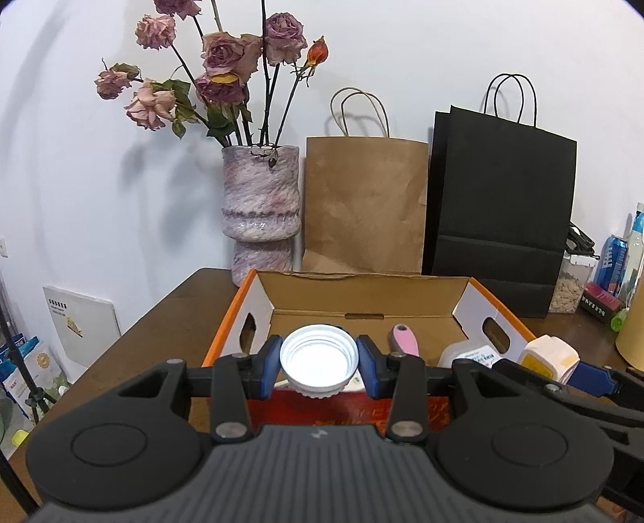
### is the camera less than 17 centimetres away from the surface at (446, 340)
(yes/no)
no

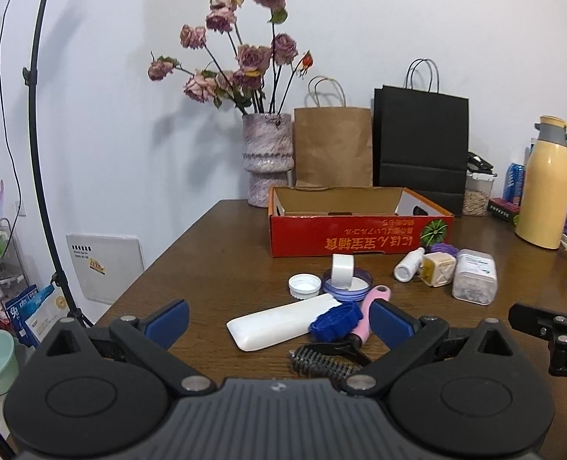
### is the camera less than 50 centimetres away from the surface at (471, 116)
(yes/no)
no

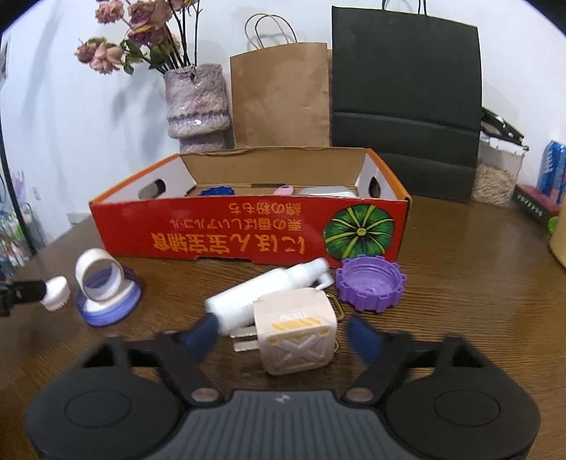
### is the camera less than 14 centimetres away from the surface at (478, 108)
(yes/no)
no

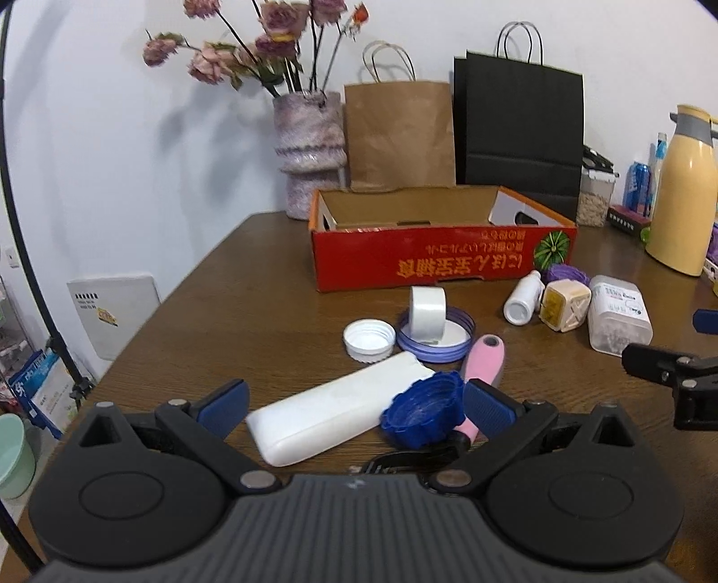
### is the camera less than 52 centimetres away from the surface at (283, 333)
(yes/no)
yes

